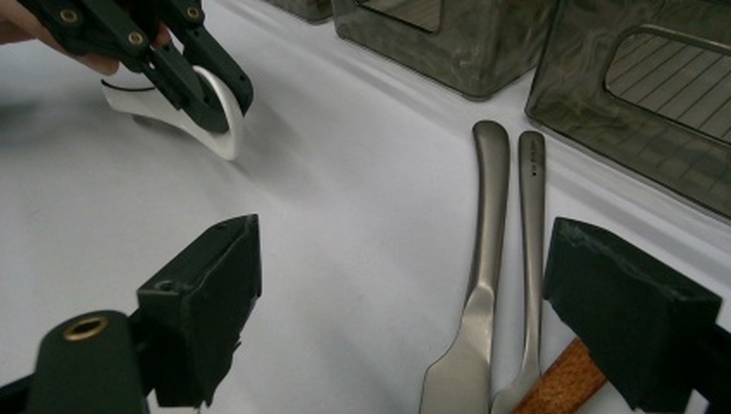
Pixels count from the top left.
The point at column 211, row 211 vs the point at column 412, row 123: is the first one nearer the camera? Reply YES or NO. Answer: YES.
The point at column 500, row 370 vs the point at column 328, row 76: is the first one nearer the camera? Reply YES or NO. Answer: YES.
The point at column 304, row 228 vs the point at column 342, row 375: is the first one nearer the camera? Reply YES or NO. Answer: NO.
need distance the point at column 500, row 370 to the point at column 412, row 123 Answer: About 14 centimeters apart.
